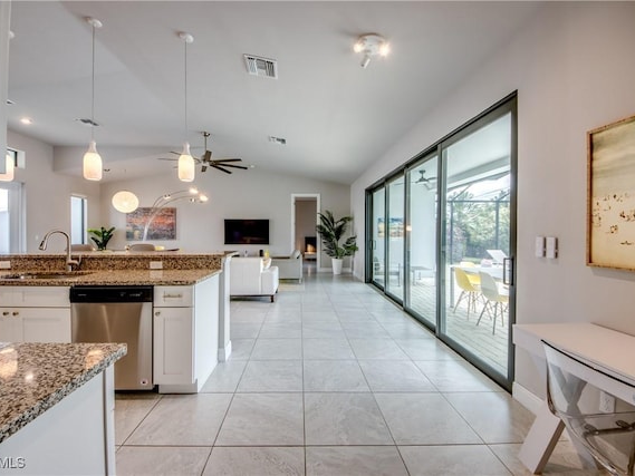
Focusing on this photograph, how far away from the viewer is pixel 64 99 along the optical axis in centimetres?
453

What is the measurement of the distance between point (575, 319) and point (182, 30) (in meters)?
3.55

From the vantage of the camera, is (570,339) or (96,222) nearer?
(570,339)

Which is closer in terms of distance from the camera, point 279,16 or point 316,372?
point 279,16

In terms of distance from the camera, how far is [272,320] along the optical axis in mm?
4258

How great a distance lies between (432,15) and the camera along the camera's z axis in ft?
6.92

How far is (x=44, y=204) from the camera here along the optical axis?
6.68 m

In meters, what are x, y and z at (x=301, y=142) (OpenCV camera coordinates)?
(-0.30, -1.75, 5.64)

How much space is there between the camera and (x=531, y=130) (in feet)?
7.09

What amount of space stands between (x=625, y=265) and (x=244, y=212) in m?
8.71

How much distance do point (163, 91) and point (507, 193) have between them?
417 centimetres

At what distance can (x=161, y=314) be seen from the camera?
7.29ft

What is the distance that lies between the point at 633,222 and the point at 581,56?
0.98 metres

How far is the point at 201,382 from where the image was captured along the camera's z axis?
2430 millimetres

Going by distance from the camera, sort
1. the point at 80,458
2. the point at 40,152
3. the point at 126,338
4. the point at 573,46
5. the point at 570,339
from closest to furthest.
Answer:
the point at 80,458 < the point at 570,339 < the point at 573,46 < the point at 126,338 < the point at 40,152

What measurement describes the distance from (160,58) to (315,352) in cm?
341

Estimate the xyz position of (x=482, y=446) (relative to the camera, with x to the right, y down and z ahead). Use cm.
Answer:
(95, 120, 183)

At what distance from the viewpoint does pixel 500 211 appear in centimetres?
264

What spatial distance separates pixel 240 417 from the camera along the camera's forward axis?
2050mm

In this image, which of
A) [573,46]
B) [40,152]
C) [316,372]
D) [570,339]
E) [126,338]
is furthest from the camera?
[40,152]

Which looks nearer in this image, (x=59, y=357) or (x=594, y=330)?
(x=59, y=357)

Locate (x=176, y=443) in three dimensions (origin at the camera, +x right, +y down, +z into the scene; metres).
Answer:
(-0.83, 1.21, 1.79)

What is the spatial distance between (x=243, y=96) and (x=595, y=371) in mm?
4037
